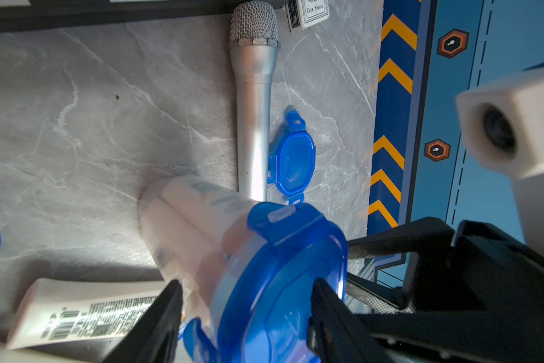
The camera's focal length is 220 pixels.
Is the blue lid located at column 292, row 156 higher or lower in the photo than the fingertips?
Higher.
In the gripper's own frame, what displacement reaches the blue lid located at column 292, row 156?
60 mm to the right / 32 mm down / 206 mm forward.
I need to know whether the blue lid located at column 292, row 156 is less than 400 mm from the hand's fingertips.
Yes.
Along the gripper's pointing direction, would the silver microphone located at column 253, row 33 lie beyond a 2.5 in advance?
Yes.
